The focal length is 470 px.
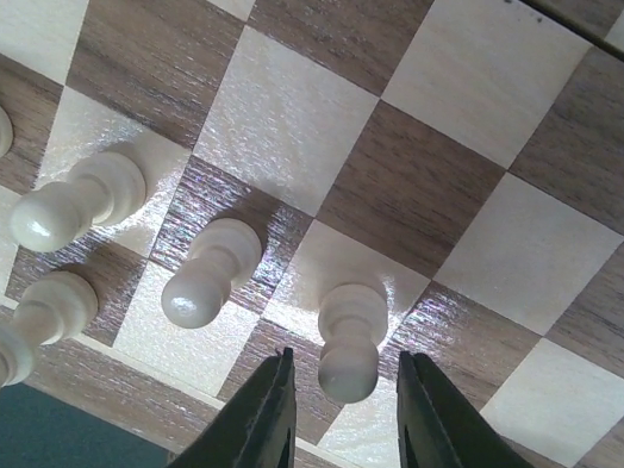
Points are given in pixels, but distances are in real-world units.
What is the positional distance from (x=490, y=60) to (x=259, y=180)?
0.053 m

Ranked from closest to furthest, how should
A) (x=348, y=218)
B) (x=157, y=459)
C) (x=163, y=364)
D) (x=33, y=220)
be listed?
(x=33, y=220) → (x=348, y=218) → (x=163, y=364) → (x=157, y=459)

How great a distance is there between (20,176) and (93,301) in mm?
34

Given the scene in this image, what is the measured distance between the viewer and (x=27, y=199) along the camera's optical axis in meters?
0.084

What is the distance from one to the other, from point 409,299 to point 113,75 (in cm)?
8.2

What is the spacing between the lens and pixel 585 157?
0.092 metres

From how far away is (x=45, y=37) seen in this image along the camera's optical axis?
9.7cm

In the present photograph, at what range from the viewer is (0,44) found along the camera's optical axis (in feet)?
0.325

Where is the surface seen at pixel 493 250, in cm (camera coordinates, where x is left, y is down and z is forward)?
(-4.0, 0.4, 10.2)

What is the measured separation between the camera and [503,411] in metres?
0.118

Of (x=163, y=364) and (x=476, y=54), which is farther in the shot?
(x=163, y=364)

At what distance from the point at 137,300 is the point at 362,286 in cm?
5.7

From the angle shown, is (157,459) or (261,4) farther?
(157,459)

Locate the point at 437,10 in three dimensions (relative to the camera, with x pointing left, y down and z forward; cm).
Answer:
(-2.4, -4.2, 8.5)

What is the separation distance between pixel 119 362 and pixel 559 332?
0.112m

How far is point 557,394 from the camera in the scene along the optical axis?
0.374ft

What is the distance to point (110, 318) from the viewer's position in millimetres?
123

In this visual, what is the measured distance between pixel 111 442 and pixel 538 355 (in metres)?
0.149

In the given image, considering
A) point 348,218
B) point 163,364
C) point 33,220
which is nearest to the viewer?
point 33,220

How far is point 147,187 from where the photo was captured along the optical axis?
107 mm

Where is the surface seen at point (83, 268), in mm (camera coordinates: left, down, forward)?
(57, 8, 118)

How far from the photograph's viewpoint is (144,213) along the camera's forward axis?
4.33 inches

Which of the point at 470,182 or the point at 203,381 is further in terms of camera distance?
the point at 203,381
